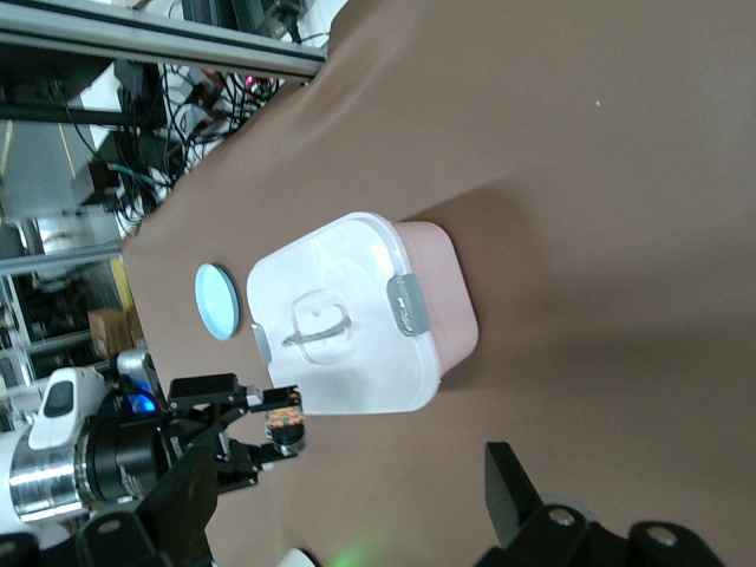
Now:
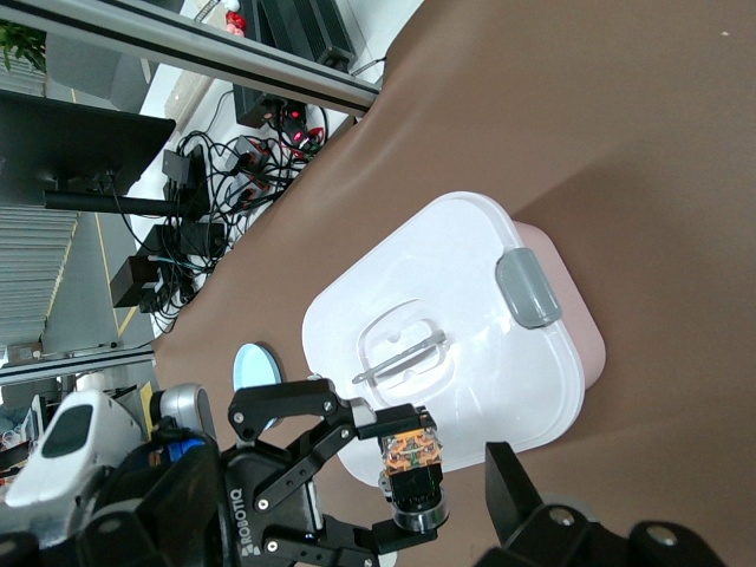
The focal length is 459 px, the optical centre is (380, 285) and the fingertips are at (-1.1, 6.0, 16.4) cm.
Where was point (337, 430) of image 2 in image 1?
[236, 409]
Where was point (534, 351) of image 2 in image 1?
[407, 351]
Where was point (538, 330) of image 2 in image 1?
[411, 337]
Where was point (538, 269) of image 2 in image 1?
[417, 292]
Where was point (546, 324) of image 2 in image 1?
[417, 334]
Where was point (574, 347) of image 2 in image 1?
[436, 351]
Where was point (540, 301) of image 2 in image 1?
[414, 318]
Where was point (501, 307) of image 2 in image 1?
[389, 313]
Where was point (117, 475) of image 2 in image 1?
[98, 422]
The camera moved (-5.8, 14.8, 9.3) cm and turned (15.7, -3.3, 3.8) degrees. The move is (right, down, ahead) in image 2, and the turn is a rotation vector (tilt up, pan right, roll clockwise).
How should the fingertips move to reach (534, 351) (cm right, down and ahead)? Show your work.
Match in image 1: (407, 351)
Lens distortion: small
Without the rotation = (407, 351) rotated by (-15.7, 3.3, -3.8) degrees = (446, 486)
Shift in y = 486 - 351 = 135 px
Pixels from centre = 486 - 285 = 201 px
Depth = (focal length · move down - pixels from centre · move ahead) / shift = (459 · 14.8 - 201 · 9.3) / 135 = (6793.2 - 1869.3) / 135 = 4923.9 / 135 = 36.5 cm
Right of the camera = (x - centre x) · depth / focal length = (534 - 380) · 36.5 / 459 = 12.2 cm
Down from the camera = (y - centre y) · depth / focal length = (351 - 285) · 36.5 / 459 = 5.2 cm
Offset = (right, down, depth) - fingertips = (12.2, 5.2, 36.5) - (-1.1, 6.0, 16.4) = (13.3, -0.8, 20.1) cm
Between the fingers? no
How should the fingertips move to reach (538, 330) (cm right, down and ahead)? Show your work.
Match in image 1: (411, 337)
Lens distortion: small
Without the rotation = (411, 337) rotated by (-15.7, 3.3, -3.8) degrees = (449, 469)
Shift in y = 469 - 330 = 139 px
Pixels from centre = 469 - 285 = 184 px
Depth = (focal length · move down - pixels from centre · move ahead) / shift = (459 · 14.8 - 184 · 9.3) / 139 = (6793.2 - 1711.2) / 139 = 5082 / 139 = 36.6 cm
Right of the camera = (x - centre x) · depth / focal length = (538 - 380) · 36.6 / 459 = 12.6 cm
Down from the camera = (y - centre y) · depth / focal length = (330 - 285) · 36.6 / 459 = 3.6 cm
Offset = (right, down, depth) - fingertips = (12.6, 3.6, 36.6) - (-1.1, 6.0, 16.4) = (13.7, -2.4, 20.2) cm
Between the fingers? no
